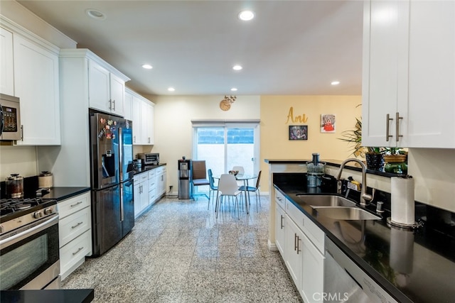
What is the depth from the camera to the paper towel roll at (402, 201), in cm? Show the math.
Edge pixels: (402, 176), (402, 225)
Physical span across the line of sight ≈ 27.8 cm
Apparent span = 225 − 176 = 49 px
Focal length ≈ 210 px
Depth = focal length × physical span / apparent span = 210 × 27.8 / 49 = 119.1 cm
